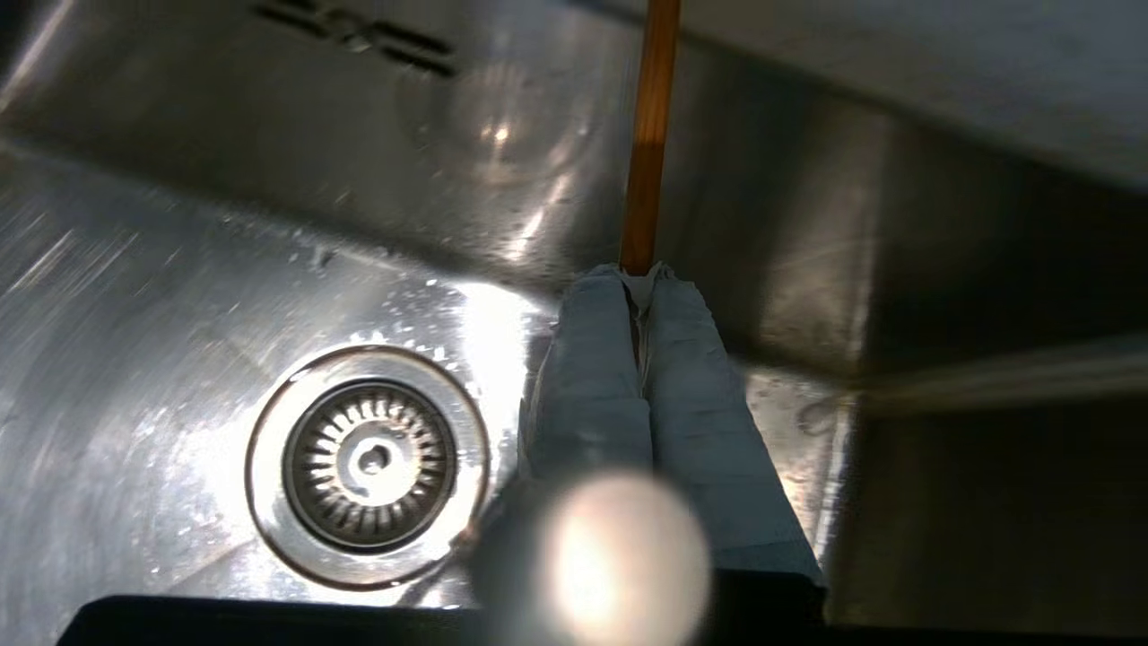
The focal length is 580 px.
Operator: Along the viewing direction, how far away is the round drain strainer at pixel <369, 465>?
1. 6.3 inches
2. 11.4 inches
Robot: 2
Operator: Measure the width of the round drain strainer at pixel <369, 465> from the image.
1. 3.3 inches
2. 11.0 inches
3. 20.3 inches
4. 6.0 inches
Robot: 1
